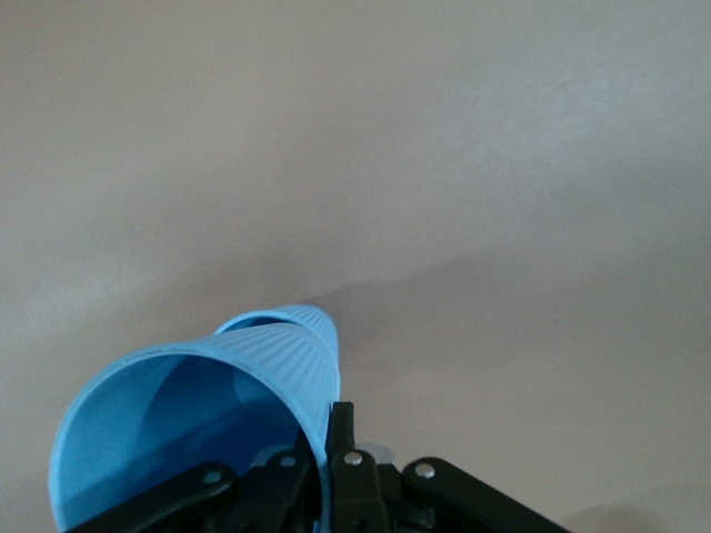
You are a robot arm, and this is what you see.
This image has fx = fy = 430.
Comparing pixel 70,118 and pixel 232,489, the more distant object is pixel 70,118.
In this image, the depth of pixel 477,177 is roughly 12.7in.
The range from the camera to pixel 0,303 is 14.4in.
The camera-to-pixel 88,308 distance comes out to 14.1in.
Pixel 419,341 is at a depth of 13.3in.
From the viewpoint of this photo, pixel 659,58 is 12.0in away.
